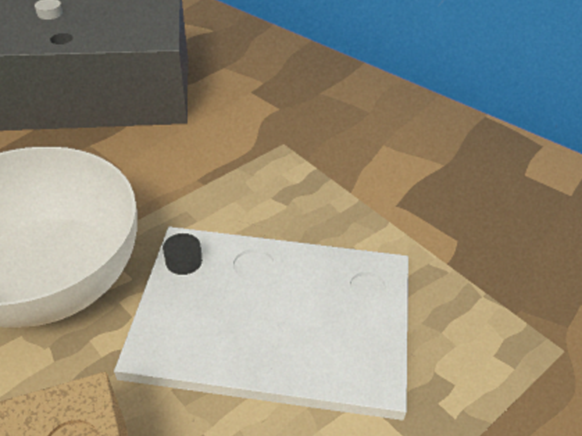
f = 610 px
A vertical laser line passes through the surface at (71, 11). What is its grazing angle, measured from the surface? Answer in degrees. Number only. 90
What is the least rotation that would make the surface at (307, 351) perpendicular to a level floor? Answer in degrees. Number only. 90
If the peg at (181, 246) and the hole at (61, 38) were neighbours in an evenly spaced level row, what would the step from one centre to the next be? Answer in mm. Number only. 209
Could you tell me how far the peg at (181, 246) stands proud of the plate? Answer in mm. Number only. 14
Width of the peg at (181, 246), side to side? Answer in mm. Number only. 24
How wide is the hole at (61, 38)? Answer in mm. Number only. 17
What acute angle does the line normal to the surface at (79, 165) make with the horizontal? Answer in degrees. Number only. 8
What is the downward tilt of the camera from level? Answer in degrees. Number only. 44
